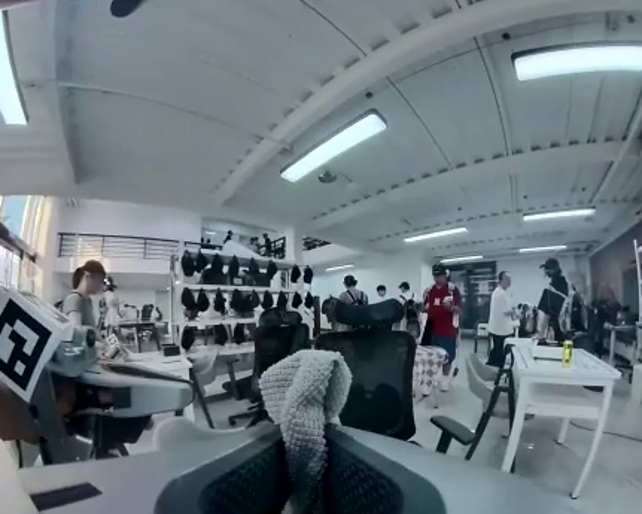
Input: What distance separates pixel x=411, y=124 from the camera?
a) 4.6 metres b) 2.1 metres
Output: b
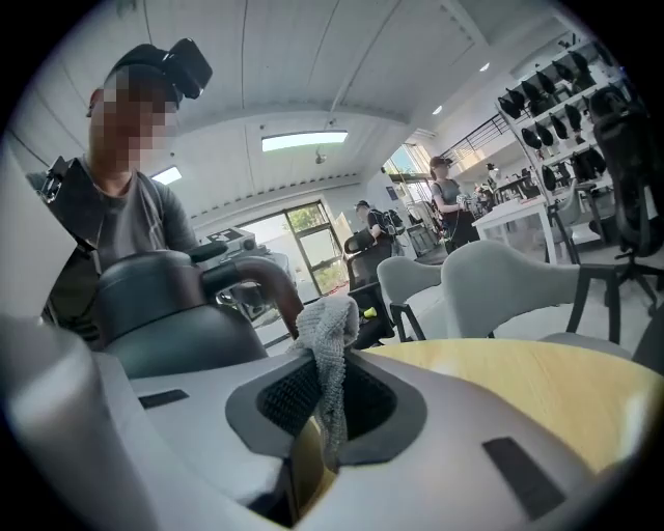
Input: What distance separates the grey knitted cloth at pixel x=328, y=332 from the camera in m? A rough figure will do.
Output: 0.1 metres
